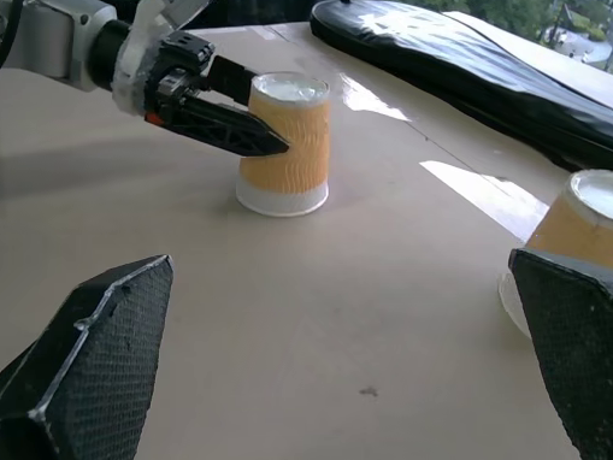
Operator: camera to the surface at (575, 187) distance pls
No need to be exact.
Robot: Approx. 0.24m
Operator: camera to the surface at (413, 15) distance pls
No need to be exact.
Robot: Approx. 0.66m
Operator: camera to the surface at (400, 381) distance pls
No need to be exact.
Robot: Approx. 0.24m
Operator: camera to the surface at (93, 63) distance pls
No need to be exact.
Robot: Approx. 0.30m
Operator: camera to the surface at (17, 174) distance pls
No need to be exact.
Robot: Approx. 0.34m
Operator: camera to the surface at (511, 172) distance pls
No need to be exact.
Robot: Approx. 0.41m
